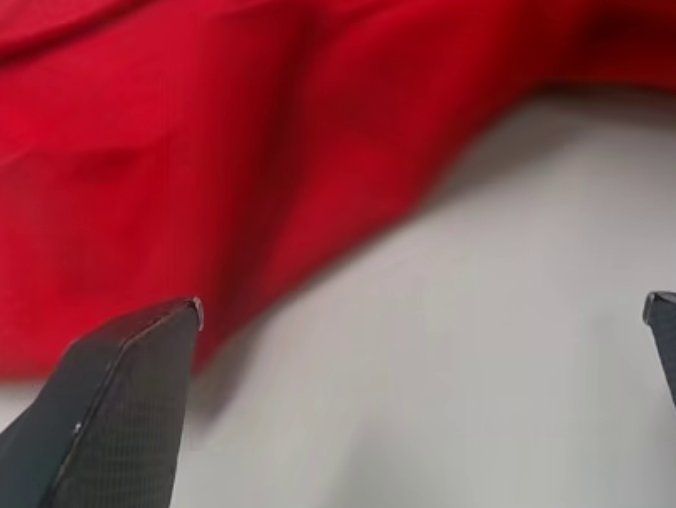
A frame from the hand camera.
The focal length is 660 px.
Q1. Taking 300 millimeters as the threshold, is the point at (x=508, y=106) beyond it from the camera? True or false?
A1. false

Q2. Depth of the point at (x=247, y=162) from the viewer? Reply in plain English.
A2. From the look of it, the point at (x=247, y=162) is 138 millimeters from the camera.

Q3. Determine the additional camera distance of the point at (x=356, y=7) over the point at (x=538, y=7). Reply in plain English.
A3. In this image, the point at (x=356, y=7) is behind the point at (x=538, y=7) by roughly 29 millimeters.

